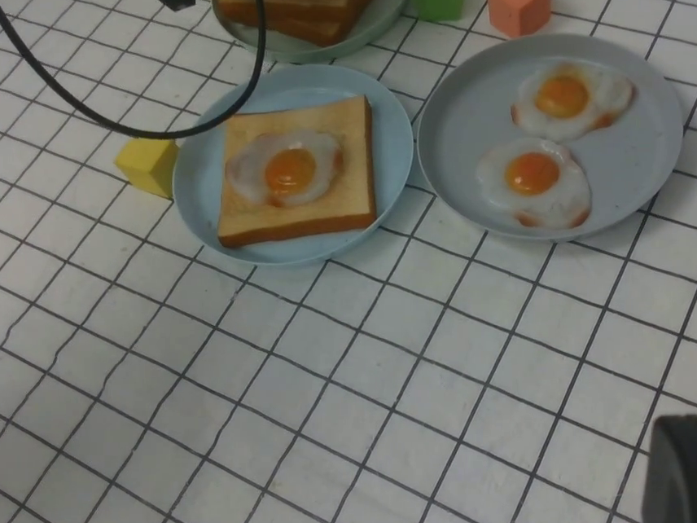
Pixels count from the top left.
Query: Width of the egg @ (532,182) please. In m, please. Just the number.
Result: 0.079
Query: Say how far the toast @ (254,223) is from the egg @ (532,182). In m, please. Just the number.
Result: 0.203
